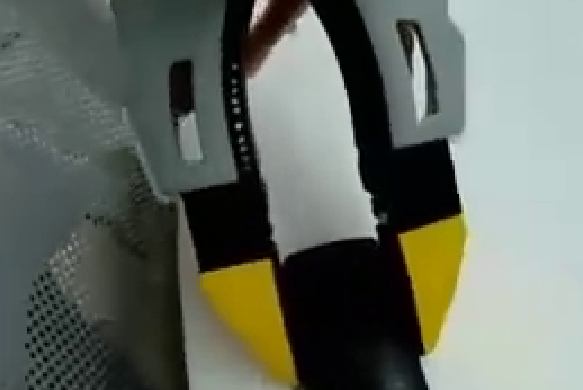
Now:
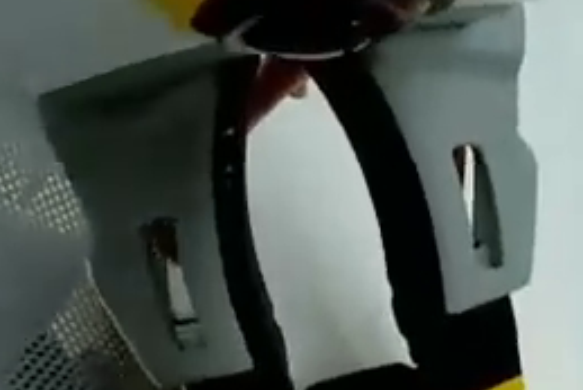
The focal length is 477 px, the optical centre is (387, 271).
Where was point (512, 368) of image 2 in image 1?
[453, 207]
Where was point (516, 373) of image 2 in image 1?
[457, 211]
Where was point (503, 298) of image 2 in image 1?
[440, 141]
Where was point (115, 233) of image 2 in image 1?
[148, 76]
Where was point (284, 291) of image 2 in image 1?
[278, 195]
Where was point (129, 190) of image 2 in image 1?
[162, 44]
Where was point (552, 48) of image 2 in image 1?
[536, 18]
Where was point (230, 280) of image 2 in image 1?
[228, 118]
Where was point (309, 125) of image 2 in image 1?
[311, 71]
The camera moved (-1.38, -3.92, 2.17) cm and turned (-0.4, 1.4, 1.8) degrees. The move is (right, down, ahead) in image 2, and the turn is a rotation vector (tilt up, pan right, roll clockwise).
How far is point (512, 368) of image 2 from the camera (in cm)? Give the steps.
In image 1: (453, 207)
Lens distortion: small
Corrected for the turn = (453, 207) rotated by (0.4, -1.4, -1.8) degrees = (439, 202)
Shift in y = 202 - 368 = -166 px
Pixels from centre = 202 - 271 = -69 px
Depth = (focal length * move down - pixels from centre * move ahead) / shift = (477 * (-3.92) - (-69) * 2.17) / (-166) = (-1869.84 - (-149.73)) / (-166) = -1720.11 / (-166) = 10.4 cm
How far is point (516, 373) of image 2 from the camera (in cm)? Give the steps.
In image 1: (457, 211)
Lens distortion: small
Corrected for the turn = (457, 211) rotated by (0.4, -1.4, -1.8) degrees = (443, 206)
Shift in y = 206 - 373 = -167 px
Pixels from centre = 206 - 271 = -65 px
Depth = (focal length * move down - pixels from centre * move ahead) / shift = (477 * (-3.92) - (-65) * 2.17) / (-167) = (-1869.84 - (-141.05)) / (-167) = -1728.79 / (-167) = 10.4 cm
